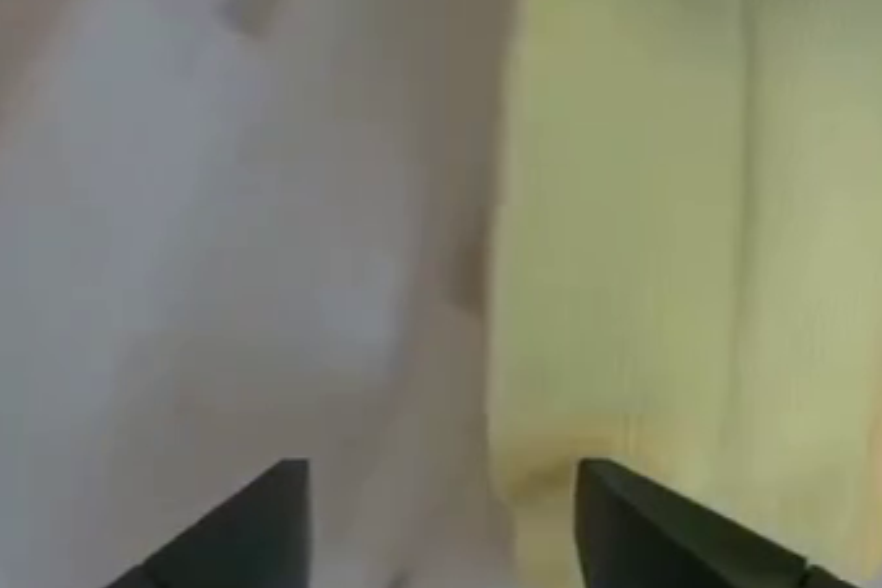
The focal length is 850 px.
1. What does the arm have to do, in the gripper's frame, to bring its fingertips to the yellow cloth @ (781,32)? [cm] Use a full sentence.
In the end effector's own frame, reaching the yellow cloth @ (781,32) takes a move of 7 cm to the right, 6 cm up and 7 cm forward.
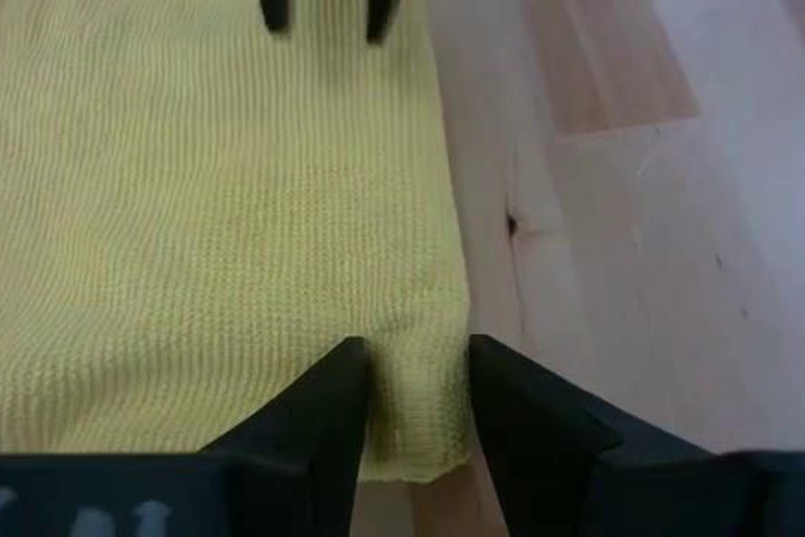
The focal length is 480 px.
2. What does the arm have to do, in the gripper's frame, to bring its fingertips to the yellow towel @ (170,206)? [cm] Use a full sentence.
In the end effector's own frame, reaching the yellow towel @ (170,206) takes a move of 6 cm to the left, 3 cm up and 2 cm forward.
